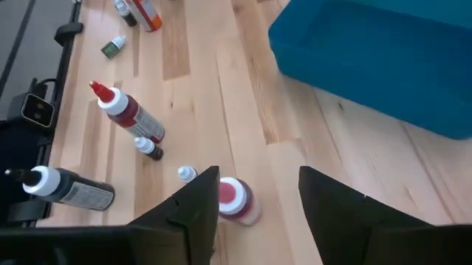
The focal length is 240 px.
Estimate how far the red-capped bottle near column 127, row 113 sits to the left or right of the gripper tips. Give it in millimeters. Answer in a sentence.
I need to move sideways to line up with the red-capped bottle near column 127, row 113, and the move is 131 millimetres to the left.
From the tips of the fingers, how far forward along the approach axis is the red-capped bottle near column 127, row 113? Give it in millimeters. Answer in a sentence.
In the gripper's forward direction, the gap from the tips to the red-capped bottle near column 127, row 113 measures 159 millimetres.
